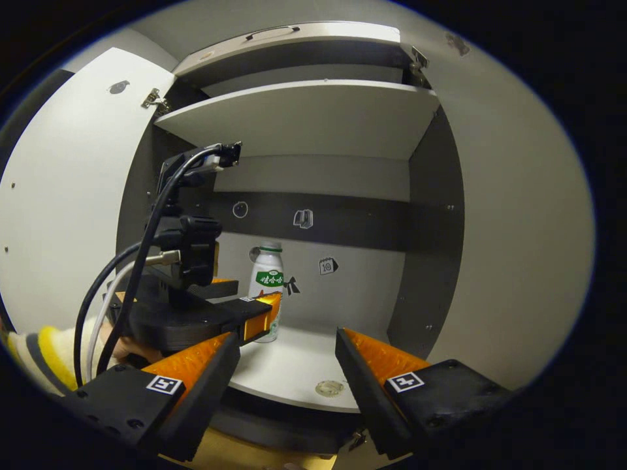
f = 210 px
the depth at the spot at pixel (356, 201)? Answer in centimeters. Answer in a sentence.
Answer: Looking through the camera, the spot at pixel (356, 201) is about 40.7 cm away.
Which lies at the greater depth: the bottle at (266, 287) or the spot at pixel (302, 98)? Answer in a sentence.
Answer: Given the bottle at (266, 287) and the spot at pixel (302, 98), the farther one from the lens is the bottle at (266, 287).
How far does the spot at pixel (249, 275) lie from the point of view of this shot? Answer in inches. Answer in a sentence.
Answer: Along the camera's viewing axis, the spot at pixel (249, 275) is 17.6 in out.
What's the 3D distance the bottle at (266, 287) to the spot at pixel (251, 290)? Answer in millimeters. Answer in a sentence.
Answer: The distance from the bottle at (266, 287) to the spot at pixel (251, 290) is 29 mm.
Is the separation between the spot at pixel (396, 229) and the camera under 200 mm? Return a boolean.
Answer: false
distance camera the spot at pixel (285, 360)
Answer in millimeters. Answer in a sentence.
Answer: The spot at pixel (285, 360) lies at roughly 267 mm from the camera.
